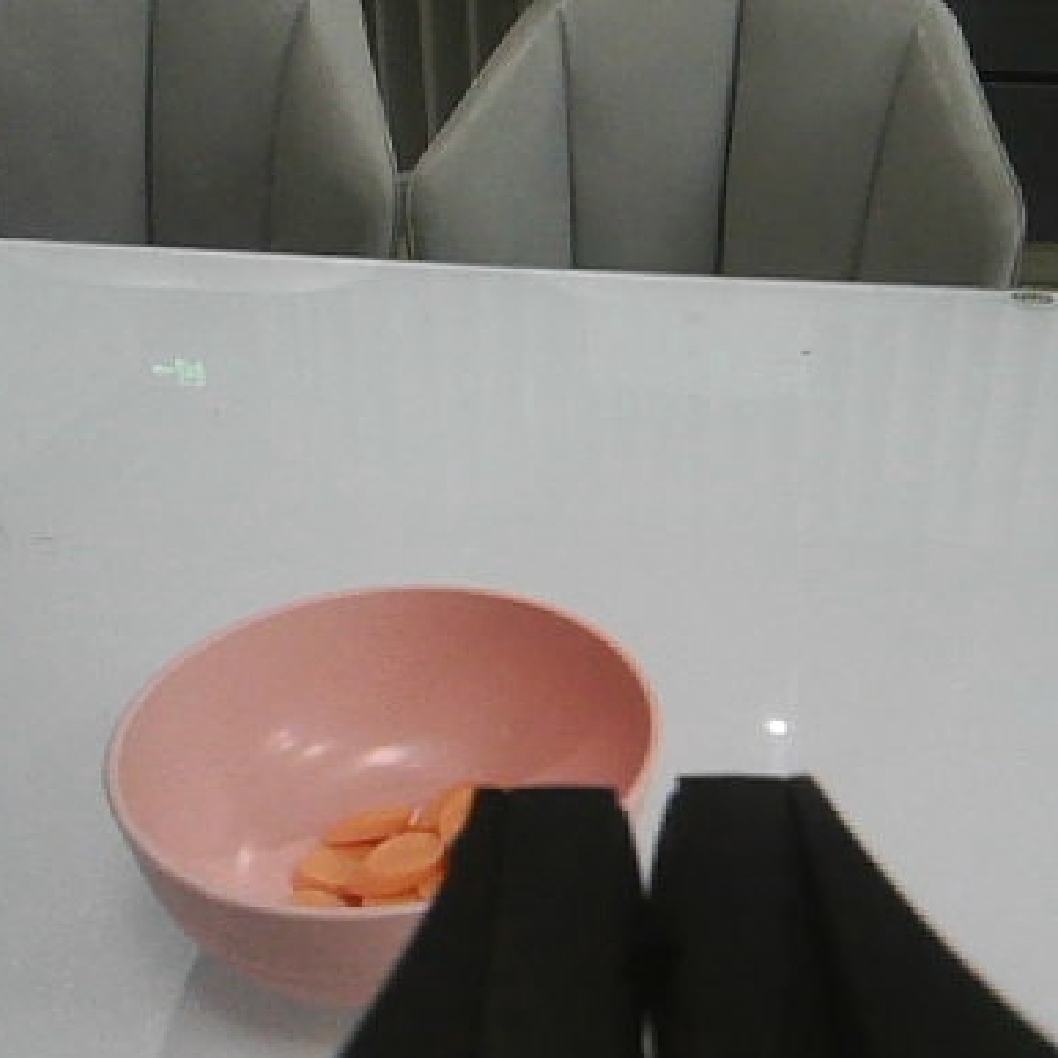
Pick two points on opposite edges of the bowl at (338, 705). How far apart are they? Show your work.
Actual size: about 13.2 cm
Opposite edges: (168, 906), (563, 615)
Size in the image = sqrt((563 - 168)^2 + (906 - 615)^2) = 491 px
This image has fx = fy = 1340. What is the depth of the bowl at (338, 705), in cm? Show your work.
Distance = focal length * actual size / size in the image = 1340 * 13.2 / 491 = 36.0 cm
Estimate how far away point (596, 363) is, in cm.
70.7
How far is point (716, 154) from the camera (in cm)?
106.9
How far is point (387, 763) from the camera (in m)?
0.392
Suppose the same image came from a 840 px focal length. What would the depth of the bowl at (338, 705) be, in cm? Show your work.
Distance = focal length * actual size / size in the image = 840 * 13.2 / 491 = 22.6 cm
